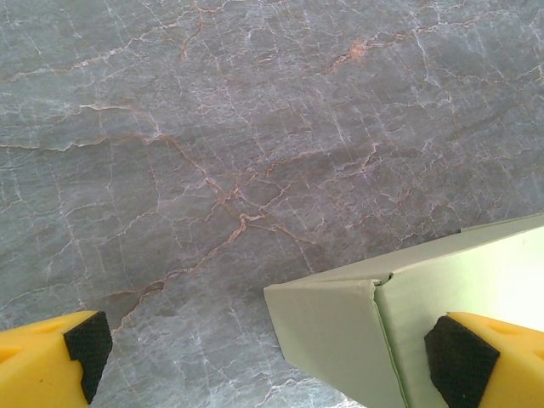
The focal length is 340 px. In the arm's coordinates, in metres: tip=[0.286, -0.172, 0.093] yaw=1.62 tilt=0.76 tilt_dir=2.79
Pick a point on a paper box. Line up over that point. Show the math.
Paper box: pixel (352, 323)
Going straight down, the gripper lands at: (216, 308)
Gap right in the image ≈ 0.026 m
Gap up in the image ≈ 0.001 m
Image right, in the arm's axes = (cos(yaw), sin(yaw)) = (cos(1.62), sin(1.62)) = (-0.049, 0.999)
Image up, in the arm's axes = (-sin(yaw), cos(yaw)) = (-0.999, -0.049)
Move = gap right * image right + gap up * image up = 0.026 * (-0.049, 0.999) + 0.001 * (-0.999, -0.049) = (-0.002, 0.026) m
Target = tip + move = (0.286, -0.172) + (-0.002, 0.026) = (0.284, -0.146) m
Length of the move = sqrt((-0.002)^2 + 0.026^2) = 0.026 m
Already lined up (within 0.02 m)? 0.026 >= 0.02, so no
